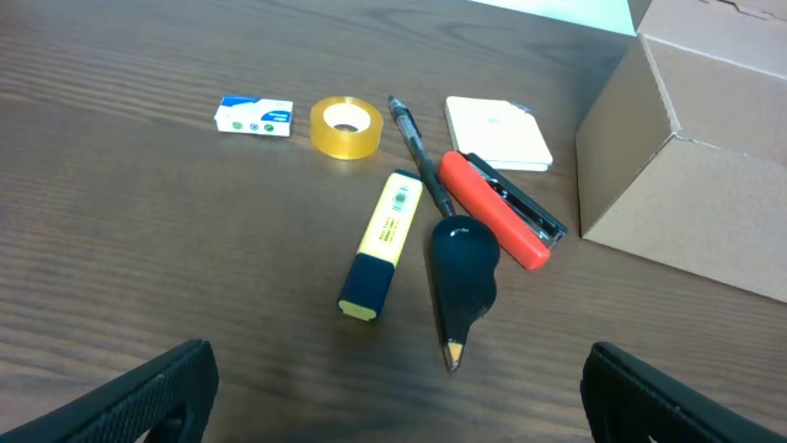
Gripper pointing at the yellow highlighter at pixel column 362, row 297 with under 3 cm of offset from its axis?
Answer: no
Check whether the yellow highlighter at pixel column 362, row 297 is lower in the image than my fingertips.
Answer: No.
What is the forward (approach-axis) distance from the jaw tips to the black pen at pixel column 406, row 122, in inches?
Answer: Approx. 10.3 in.
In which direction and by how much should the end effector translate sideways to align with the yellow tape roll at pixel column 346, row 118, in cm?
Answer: Something like 3.9 cm left.
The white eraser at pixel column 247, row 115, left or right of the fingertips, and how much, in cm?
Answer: Best guess: 10.9 cm left.
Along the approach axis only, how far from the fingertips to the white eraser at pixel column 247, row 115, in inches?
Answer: 8.9 in or so.
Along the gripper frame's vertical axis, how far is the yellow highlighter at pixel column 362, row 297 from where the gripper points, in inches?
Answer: Shift 2.3 in down.
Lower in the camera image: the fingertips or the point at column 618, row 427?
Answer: The point at column 618, row 427 is lower in the camera image.
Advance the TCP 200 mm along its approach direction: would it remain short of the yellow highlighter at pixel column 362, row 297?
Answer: no
